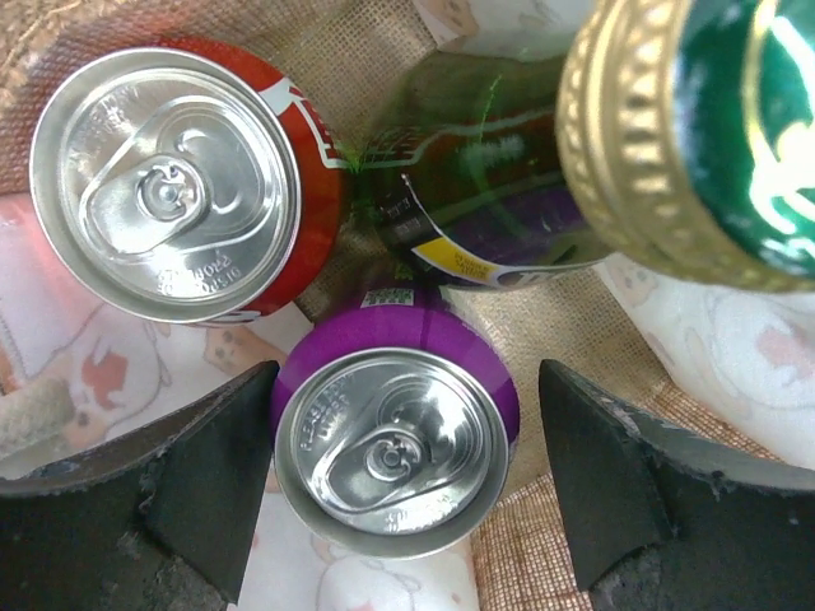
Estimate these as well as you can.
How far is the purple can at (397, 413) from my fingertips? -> 4.6 cm.
